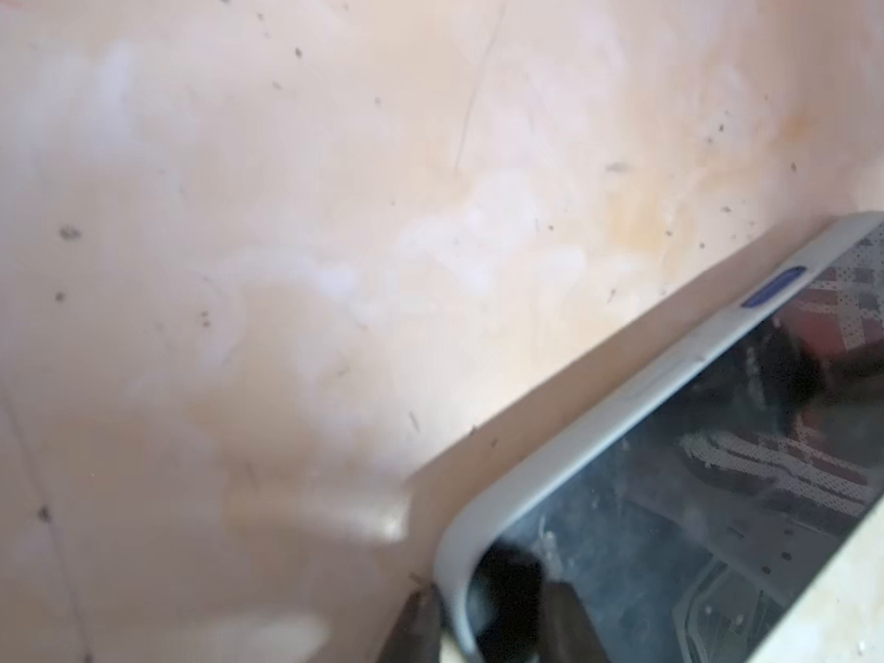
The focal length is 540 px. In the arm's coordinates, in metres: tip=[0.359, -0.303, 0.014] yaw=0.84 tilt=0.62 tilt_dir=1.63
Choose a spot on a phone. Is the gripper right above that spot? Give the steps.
Phone: pixel (687, 503)
Going straight down, the gripper lands at: (484, 622)
Offset right in the picture ≈ 0.044 m
Offset up in the picture ≈ 0.012 m
Picture right, in the arm's axes = (cos(yaw), sin(yaw)) = (cos(0.84), sin(0.84)) = (0.667, 0.745)
Picture up, in the arm's axes = (-sin(yaw), cos(yaw)) = (-0.745, 0.667)
Move = offset right × picture right + offset up × picture up = 0.044 × (0.667, 0.745) + 0.012 × (-0.745, 0.667) = (0.020, 0.041) m
Goal = tip + move = (0.359, -0.303) + (0.020, 0.041) = (0.379, -0.262) m
Distance to move = √(0.020² + 0.041²) = 0.046 m
Lined up (within 0.02 m)? 0.046 ≥ 0.02, so no
